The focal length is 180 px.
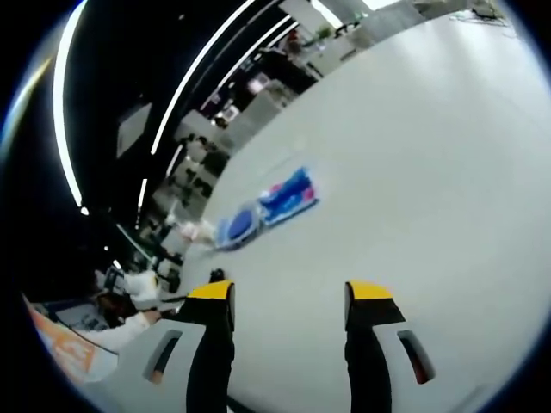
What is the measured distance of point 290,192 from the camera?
343mm

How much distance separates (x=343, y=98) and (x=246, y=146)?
725 mm

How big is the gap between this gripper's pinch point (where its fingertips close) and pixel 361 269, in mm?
91

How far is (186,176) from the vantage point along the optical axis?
444.5 cm

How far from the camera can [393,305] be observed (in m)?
0.066

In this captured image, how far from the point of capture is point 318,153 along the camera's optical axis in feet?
1.265

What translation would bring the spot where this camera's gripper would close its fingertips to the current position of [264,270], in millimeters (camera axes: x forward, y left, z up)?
(171, 45, -64)

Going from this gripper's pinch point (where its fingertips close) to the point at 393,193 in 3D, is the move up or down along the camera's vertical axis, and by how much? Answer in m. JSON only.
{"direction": "up", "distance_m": 0.066}

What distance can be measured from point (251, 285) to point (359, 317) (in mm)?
271

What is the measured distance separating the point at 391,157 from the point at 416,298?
19.0 cm

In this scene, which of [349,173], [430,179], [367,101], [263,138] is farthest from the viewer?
[263,138]

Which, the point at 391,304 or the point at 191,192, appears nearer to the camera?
the point at 391,304

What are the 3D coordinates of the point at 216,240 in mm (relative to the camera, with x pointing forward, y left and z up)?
(491, 196, -112)

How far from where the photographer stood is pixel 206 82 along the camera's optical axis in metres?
3.577

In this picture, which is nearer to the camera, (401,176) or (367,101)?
(401,176)

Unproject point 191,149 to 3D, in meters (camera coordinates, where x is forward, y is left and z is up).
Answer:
(3.485, 2.020, 1.136)

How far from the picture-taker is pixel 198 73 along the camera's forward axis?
3390 millimetres

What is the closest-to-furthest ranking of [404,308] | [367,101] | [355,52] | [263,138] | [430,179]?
[404,308] < [430,179] < [367,101] < [263,138] < [355,52]

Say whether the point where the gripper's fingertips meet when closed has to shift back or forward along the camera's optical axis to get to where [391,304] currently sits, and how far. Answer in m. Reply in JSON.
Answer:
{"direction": "back", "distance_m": 0.060}

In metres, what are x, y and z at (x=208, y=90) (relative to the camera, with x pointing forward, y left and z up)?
(3.697, 1.911, 2.798)

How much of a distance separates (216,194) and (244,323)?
80.2cm

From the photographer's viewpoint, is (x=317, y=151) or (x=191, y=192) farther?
(x=191, y=192)

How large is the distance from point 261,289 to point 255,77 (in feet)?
11.558

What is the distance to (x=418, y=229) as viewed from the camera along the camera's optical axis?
0.150 meters

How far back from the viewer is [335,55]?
6.965 ft

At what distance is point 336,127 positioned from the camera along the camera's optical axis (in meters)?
0.390

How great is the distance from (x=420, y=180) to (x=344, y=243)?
0.125m
